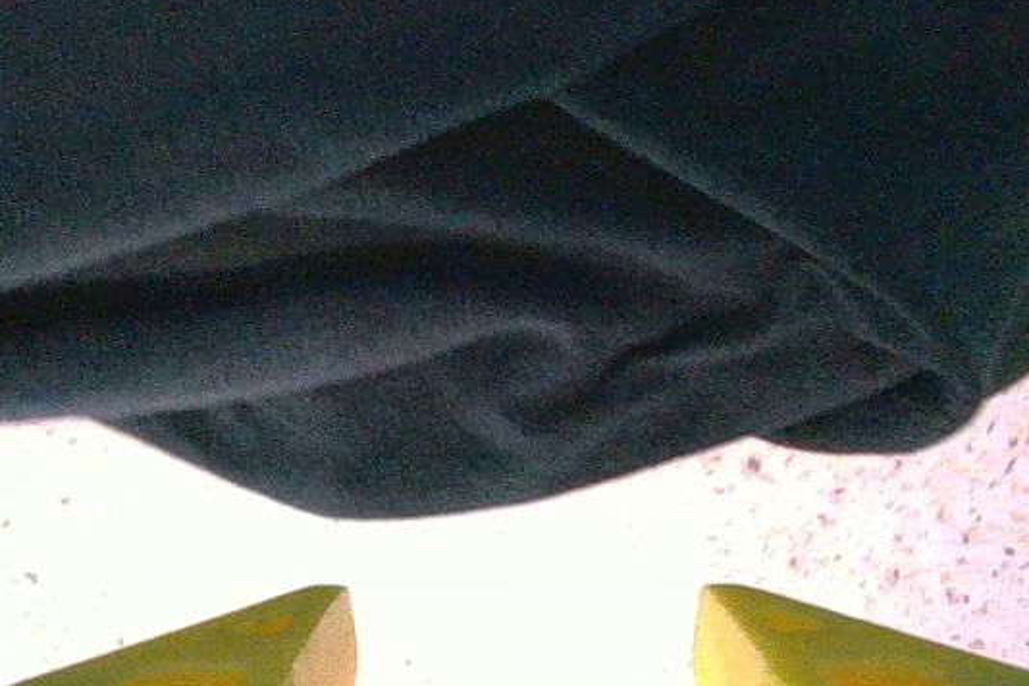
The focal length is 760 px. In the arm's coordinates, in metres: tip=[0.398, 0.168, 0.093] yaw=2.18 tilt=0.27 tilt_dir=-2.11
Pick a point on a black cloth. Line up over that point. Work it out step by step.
Black cloth: pixel (399, 193)
Going straight down, the gripper lands at: (556, 444)
Gap right in the picture ≈ -0.028 m
Gap up in the picture ≈ 0.050 m
Picture right, in the arm's axes = (cos(yaw), sin(yaw)) = (cos(2.18), sin(2.18)) = (-0.572, 0.820)
Picture up, in the arm's axes = (-sin(yaw), cos(yaw)) = (-0.820, -0.572)
Move = gap right * picture right + gap up * picture up = -0.028 * (-0.572, 0.820) + 0.050 * (-0.820, -0.572) = (-0.025, -0.052) m
Target = tip + move = (0.398, 0.168) + (-0.025, -0.052) = (0.373, 0.116) m
Length of the move = sqrt((-0.025)^2 + (-0.052)^2) = 0.058 m
Already lined up (within 0.02 m)? 0.058 >= 0.02, so no
